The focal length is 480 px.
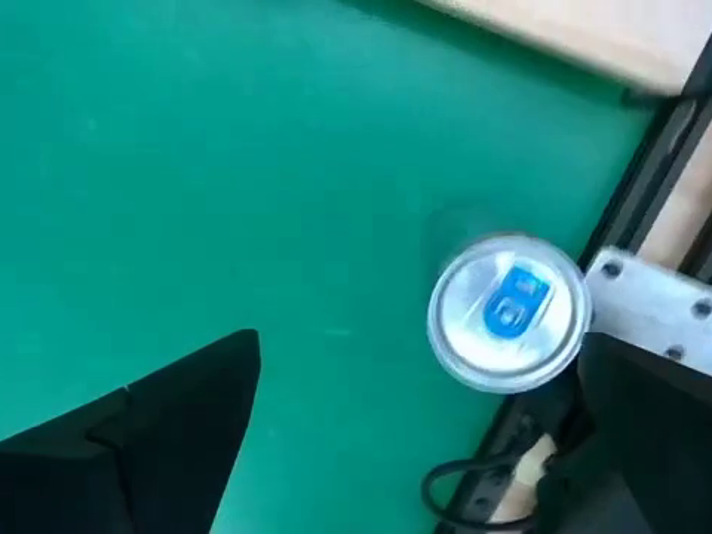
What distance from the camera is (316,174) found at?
278 mm

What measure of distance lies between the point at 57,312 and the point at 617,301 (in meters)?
0.345

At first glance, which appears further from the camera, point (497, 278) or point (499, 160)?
point (499, 160)

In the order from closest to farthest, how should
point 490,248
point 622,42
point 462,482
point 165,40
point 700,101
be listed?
point 490,248
point 622,42
point 700,101
point 165,40
point 462,482

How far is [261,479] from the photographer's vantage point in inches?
13.11

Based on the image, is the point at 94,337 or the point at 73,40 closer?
the point at 73,40

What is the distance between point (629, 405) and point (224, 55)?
0.263 m

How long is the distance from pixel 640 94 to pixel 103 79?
0.969ft

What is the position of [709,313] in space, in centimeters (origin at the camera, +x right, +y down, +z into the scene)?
(19.0, 2.5, 24.9)

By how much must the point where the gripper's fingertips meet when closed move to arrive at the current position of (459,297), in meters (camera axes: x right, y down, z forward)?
(0.018, -0.009, 0.049)

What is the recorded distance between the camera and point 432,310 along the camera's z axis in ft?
0.520

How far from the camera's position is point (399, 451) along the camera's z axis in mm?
312

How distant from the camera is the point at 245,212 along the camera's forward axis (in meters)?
0.290

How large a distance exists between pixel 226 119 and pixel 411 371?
0.605 ft

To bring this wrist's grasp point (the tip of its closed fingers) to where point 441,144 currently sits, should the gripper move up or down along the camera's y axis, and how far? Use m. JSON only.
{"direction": "up", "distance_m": 0.086}

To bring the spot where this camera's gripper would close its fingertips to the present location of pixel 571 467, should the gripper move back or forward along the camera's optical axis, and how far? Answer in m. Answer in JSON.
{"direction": "forward", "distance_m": 0.068}

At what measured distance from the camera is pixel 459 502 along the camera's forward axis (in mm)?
309

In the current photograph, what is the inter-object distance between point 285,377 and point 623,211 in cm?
22.0

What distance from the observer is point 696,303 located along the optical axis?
0.824 ft

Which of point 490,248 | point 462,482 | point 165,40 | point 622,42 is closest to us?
point 490,248

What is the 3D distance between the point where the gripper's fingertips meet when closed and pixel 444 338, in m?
0.054

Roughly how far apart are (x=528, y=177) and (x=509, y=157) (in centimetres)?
1.5

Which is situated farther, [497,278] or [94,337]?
[94,337]

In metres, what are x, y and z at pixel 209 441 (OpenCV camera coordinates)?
(-0.025, 0.030, 0.083)

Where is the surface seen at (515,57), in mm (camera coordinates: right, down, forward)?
(83, -109, 248)

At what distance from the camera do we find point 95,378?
333mm

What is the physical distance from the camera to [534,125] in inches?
10.02
